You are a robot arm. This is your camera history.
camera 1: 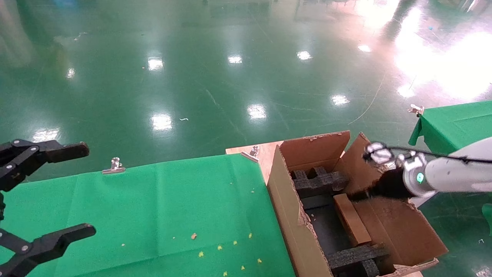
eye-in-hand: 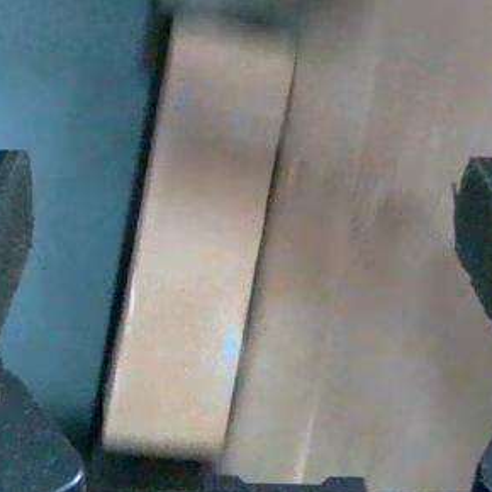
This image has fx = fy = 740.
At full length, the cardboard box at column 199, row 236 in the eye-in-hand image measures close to 18.8 centimetres.
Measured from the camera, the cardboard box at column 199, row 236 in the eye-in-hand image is 31.3 centimetres away.
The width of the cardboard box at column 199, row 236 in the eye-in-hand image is 5.3 centimetres.
